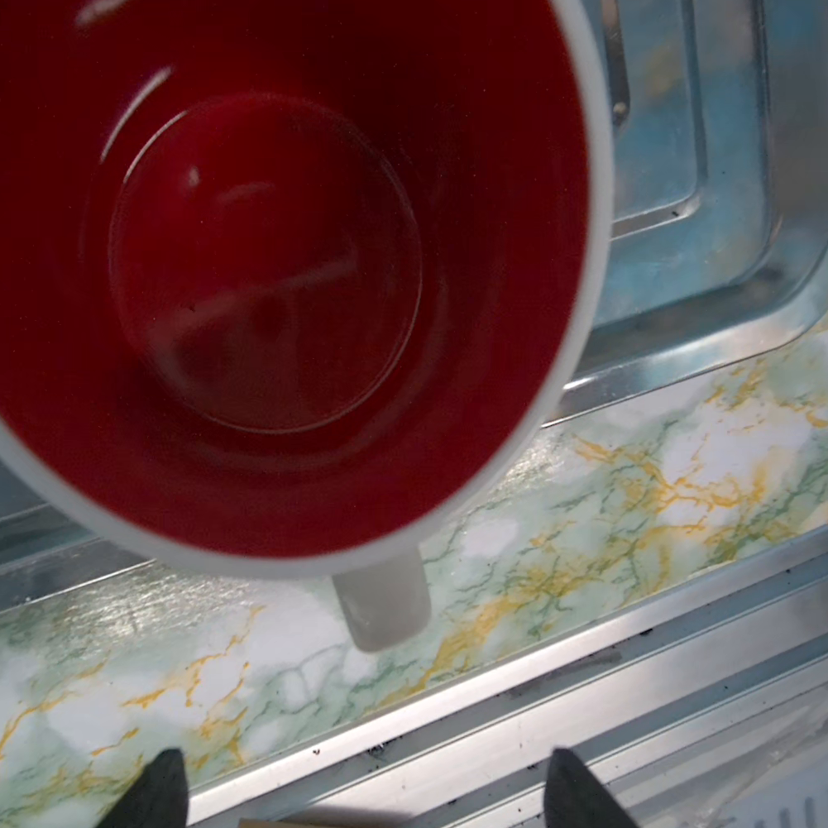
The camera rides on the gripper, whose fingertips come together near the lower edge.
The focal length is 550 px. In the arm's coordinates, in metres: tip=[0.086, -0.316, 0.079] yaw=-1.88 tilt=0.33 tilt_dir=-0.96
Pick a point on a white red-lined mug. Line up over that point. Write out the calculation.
White red-lined mug: pixel (242, 224)
Going straight down, the gripper lands at: (306, 593)
Offset right in the picture: about -0.014 m
Offset up in the picture: about 0.093 m
Picture right, in the arm's axes = (cos(yaw), sin(yaw)) = (cos(-1.88), sin(-1.88)) = (-0.304, -0.953)
Picture up, in the arm's axes = (-sin(yaw), cos(yaw)) = (0.953, -0.304)
Move = offset right * picture right + offset up * picture up = -0.014 * (-0.304, -0.953) + 0.093 * (0.953, -0.304) = (0.093, -0.015) m
New position = tip + move = (0.086, -0.316) + (0.093, -0.015) = (0.179, -0.331) m
Distance to move = sqrt(0.093^2 + (-0.015)^2) = 0.094 m
Lined up to begin with (within 0.02 m)? 0.094 >= 0.02, so no
